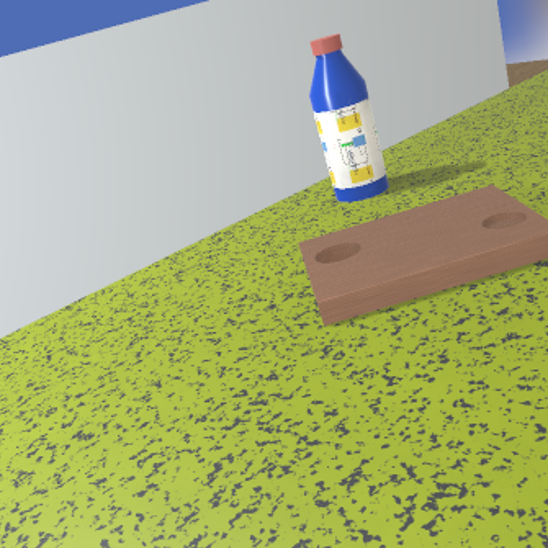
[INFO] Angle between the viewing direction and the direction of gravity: 70°
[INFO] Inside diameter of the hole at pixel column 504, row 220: 3.3 cm
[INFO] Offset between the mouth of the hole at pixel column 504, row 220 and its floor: 0.5 cm
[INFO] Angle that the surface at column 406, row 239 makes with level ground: 0°
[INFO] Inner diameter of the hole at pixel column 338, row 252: 3.7 cm
